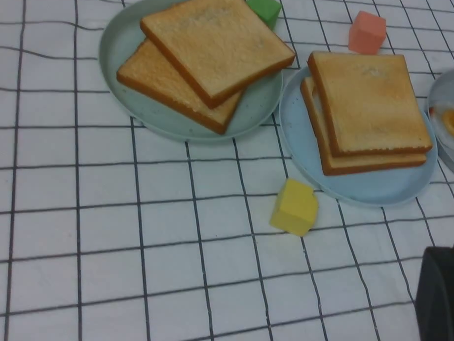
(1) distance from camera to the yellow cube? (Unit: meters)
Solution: 0.393 meters
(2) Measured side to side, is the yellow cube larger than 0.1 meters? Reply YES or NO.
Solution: NO
